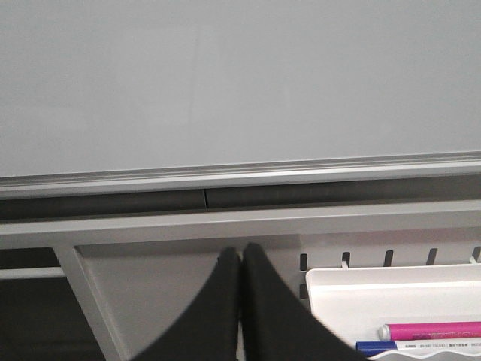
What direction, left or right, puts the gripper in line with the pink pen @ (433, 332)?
Right
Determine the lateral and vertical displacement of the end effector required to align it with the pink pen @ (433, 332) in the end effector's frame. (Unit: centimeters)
Right by 16.7 centimeters and down by 17.3 centimeters
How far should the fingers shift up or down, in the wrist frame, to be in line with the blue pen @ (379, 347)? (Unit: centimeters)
Down by 17.7 centimeters
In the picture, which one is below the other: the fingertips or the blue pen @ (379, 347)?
The blue pen @ (379, 347)
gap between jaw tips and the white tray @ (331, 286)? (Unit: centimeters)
27.5 centimeters
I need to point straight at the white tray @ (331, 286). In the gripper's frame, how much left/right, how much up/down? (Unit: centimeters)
Right by 8.9 centimeters and down by 16.2 centimeters
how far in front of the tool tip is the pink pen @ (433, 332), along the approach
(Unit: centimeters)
15.4 centimeters
